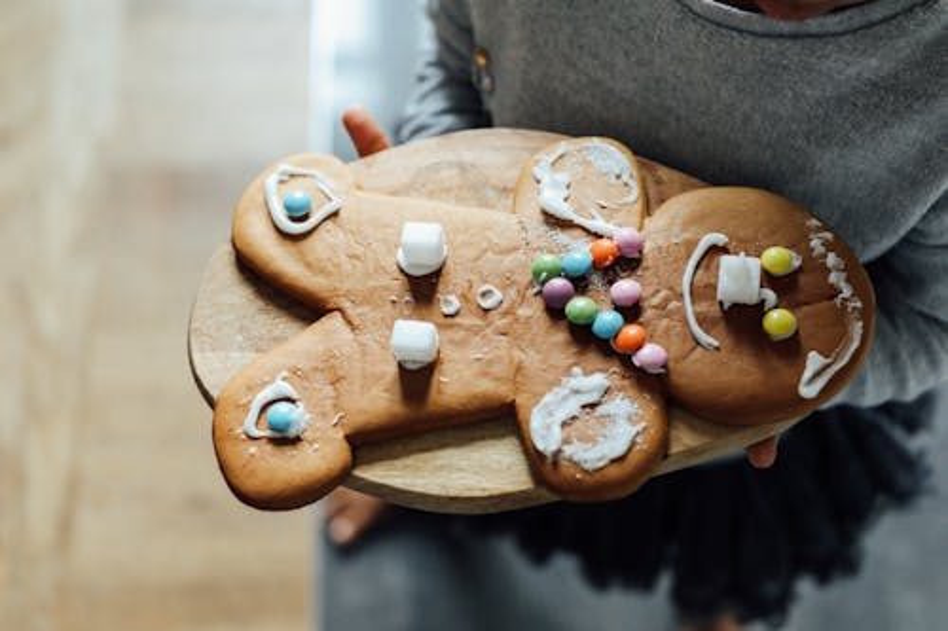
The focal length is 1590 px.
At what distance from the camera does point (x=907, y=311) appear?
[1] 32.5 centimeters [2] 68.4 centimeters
2

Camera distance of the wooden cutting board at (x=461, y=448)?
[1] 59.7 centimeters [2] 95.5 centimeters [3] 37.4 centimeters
1

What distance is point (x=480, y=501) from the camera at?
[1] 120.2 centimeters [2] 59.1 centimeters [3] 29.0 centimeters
2

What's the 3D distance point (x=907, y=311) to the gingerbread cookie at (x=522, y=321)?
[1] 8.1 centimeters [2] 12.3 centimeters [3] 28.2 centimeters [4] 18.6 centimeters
4

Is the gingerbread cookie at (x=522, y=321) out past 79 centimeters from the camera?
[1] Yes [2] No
2

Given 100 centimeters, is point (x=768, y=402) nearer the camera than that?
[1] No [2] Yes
2

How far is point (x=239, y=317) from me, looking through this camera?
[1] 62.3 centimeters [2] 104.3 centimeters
1

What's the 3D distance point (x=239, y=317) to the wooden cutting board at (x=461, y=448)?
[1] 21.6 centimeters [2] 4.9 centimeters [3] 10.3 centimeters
3

